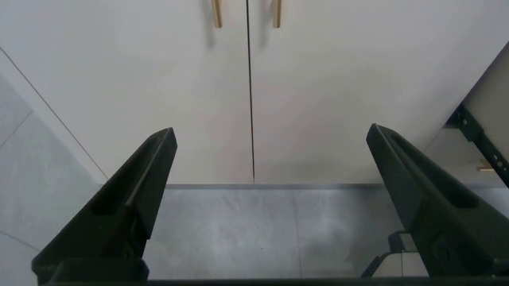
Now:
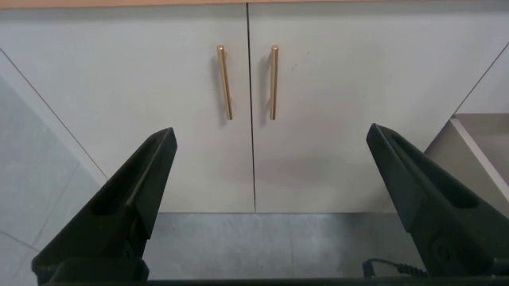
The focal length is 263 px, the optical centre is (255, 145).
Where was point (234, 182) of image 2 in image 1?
[228, 140]
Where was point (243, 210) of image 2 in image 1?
[240, 182]
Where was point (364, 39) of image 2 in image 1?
out of view
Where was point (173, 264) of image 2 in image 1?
[158, 246]
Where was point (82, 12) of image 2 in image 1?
out of view
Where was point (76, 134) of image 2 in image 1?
[20, 62]
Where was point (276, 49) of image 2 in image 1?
out of view
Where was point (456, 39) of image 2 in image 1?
out of view
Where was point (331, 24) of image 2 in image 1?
out of view
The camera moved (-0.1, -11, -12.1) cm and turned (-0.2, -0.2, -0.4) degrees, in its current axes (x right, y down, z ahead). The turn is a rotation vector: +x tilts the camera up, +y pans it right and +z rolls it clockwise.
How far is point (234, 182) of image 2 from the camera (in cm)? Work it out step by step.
In image 1: (228, 140)
Lens distortion: small
Without the rotation = (228, 140) rotated by (0.2, 0.2, 0.4) degrees = (229, 139)
Disparity in y = 139 - 182 = -43 px
Pixels from centre = 139 - 145 = -6 px
Depth = (focal length × move down - pixels from centre × move ahead) / disparity = (263 × (-11) - (-6) × (-12.1)) / (-43) = (-2893 - 72.6) / (-43) = -2965.6 / (-43) = 69.0 cm
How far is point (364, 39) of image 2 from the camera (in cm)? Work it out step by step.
In image 1: out of view, so can't triangulate
Depth ≈ 39.0 cm
